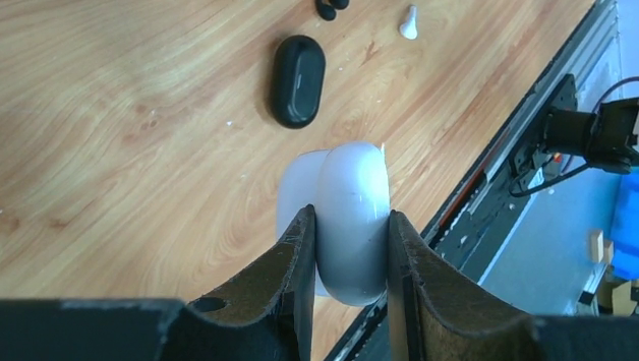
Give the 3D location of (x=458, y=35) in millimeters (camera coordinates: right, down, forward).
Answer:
(147, -154, 449)

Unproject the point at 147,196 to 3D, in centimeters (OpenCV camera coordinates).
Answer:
(-10.7, 1.0, 28.5)

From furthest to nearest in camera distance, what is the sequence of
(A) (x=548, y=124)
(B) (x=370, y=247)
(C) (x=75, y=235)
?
(A) (x=548, y=124), (C) (x=75, y=235), (B) (x=370, y=247)

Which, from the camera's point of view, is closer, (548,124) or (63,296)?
(63,296)

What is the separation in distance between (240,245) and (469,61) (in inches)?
12.52

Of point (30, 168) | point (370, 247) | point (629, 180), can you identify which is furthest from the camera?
point (629, 180)

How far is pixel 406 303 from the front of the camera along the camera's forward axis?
0.093 metres

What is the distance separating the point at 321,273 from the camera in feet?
0.455

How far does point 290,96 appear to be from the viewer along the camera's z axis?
309 millimetres

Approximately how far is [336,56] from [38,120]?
0.684ft

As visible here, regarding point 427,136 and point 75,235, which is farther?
point 427,136

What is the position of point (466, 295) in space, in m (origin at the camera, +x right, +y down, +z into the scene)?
(0.027, 0.021, 0.079)

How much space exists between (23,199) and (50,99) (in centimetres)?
5.5

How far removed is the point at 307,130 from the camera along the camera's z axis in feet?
1.155

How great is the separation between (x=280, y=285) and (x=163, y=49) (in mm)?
227

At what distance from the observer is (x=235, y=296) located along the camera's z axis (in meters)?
0.080

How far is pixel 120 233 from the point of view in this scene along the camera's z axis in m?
0.280

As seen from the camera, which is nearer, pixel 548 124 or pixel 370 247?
pixel 370 247

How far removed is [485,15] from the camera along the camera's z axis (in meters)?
0.473

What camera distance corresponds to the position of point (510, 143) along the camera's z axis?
56.2 centimetres

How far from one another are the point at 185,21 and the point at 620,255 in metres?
1.010

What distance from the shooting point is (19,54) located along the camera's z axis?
0.230 metres

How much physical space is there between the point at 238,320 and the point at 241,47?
263 mm
